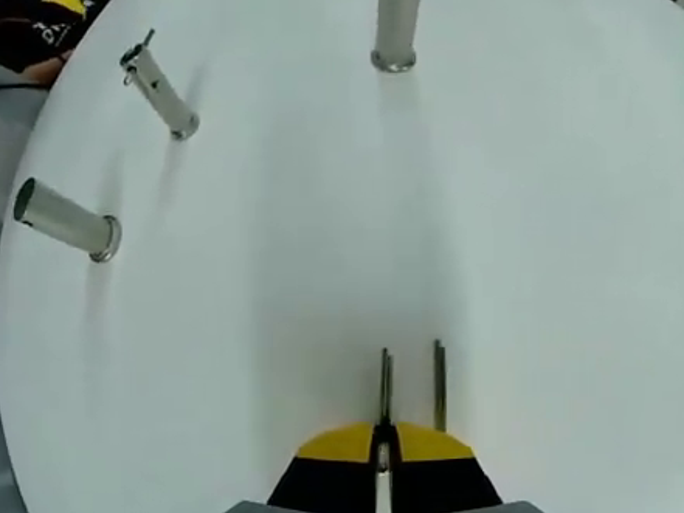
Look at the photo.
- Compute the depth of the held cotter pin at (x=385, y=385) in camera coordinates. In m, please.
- 0.121 metres
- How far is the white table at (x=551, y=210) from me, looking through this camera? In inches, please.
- 5.3 inches
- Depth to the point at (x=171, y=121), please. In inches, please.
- 5.8 inches
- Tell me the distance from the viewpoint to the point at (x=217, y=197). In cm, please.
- 14.9 centimetres
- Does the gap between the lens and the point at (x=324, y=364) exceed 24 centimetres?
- no
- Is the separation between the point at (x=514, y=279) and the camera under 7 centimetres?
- no
